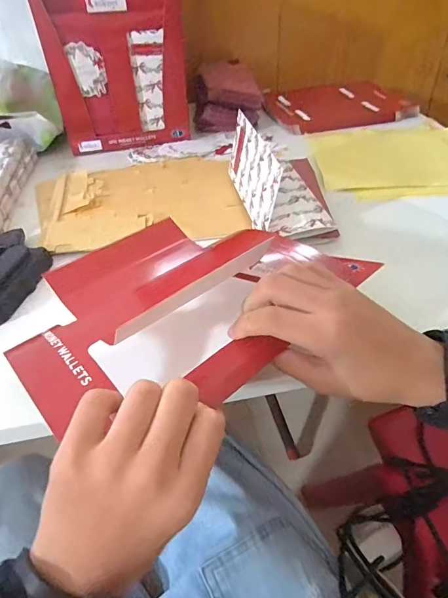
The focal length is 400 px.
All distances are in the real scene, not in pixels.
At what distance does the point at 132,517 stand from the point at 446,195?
51.2cm

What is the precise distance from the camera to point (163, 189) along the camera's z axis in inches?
21.79

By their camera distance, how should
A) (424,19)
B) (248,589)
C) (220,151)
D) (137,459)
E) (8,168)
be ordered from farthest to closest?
1. (424,19)
2. (220,151)
3. (8,168)
4. (248,589)
5. (137,459)

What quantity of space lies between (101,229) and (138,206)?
6.5 cm

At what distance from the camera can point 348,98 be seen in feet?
2.644

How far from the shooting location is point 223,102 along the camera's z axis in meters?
0.684

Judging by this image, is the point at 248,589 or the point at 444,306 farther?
the point at 444,306

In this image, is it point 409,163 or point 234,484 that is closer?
point 234,484

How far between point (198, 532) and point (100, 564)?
0.649ft

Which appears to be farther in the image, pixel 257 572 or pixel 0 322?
pixel 0 322

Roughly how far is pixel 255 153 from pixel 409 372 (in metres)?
0.314

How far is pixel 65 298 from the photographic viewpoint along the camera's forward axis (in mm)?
307

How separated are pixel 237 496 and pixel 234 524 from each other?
23 millimetres

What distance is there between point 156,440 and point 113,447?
19mm

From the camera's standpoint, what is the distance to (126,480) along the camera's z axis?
0.172 meters

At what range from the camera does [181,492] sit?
177mm

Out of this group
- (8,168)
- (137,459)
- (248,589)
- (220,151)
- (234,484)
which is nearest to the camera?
(137,459)

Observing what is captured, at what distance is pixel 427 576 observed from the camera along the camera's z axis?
0.471 meters

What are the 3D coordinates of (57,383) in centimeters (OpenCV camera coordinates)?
(-9.9, 5.1, 23.9)

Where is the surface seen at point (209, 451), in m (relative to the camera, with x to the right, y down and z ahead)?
(-0.007, 0.072, 0.188)

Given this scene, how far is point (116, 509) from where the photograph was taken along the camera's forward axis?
6.76 inches

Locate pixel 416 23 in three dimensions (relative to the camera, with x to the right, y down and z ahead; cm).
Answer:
(42.7, -61.1, 88.7)

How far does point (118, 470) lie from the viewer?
17.3 centimetres
